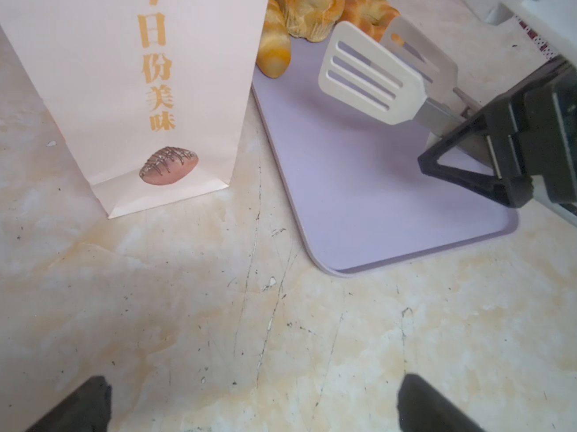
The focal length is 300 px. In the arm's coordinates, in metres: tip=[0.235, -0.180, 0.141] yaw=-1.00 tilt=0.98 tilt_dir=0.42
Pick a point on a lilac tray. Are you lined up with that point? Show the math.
Lilac tray: at (350, 183)
Where the gripper would land, going straight down: (210, 396)
Gap right in the picture: about 0.134 m
Gap up in the picture: about 0.183 m
Picture right, in the arm's axes = (cos(yaw), sin(yaw)) = (cos(-1.00), sin(-1.00)) = (0.540, -0.841)
Picture up, in the arm's axes = (-sin(yaw), cos(yaw)) = (0.841, 0.540)
Move = gap right * picture right + gap up * picture up = 0.134 * (0.540, -0.841) + 0.183 * (0.841, 0.540) = (0.226, -0.014) m
Goal = tip + move = (0.235, -0.180) + (0.226, -0.014) = (0.461, -0.194) m
Length of the move = sqrt(0.226^2 + (-0.014)^2) = 0.226 m
Lined up (within 0.02 m)? 0.226 >= 0.02, so no
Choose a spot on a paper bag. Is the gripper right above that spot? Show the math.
Paper bag: at (117, 78)
Where the gripper would land, going straight down: (210, 396)
Gap right in the picture: about -0.066 m
Gap up in the picture: about 0.130 m
Picture right, in the arm's axes = (cos(yaw), sin(yaw)) = (cos(-1.00), sin(-1.00)) = (0.540, -0.841)
Picture up, in the arm's axes = (-sin(yaw), cos(yaw)) = (0.841, 0.540)
Move = gap right * picture right + gap up * picture up = -0.066 * (0.540, -0.841) + 0.130 * (0.841, 0.540) = (0.074, 0.126) m
Goal = tip + move = (0.235, -0.180) + (0.074, 0.126) = (0.309, -0.054) m
Length of the move = sqrt(0.074^2 + 0.126^2) = 0.146 m
Lined up (within 0.02 m)? 0.146 >= 0.02, so no
